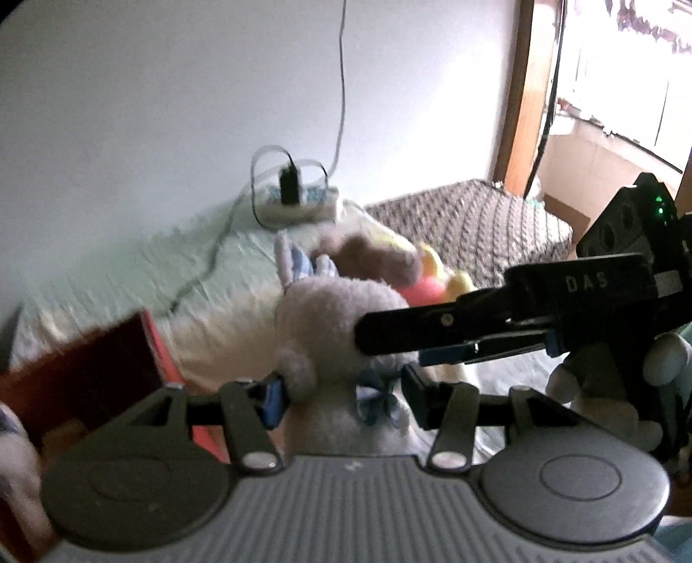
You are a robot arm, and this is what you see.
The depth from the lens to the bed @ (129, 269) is 19 inches.
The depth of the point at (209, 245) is 22 inches.
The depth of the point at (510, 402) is 3 inches.
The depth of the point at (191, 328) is 16 inches.
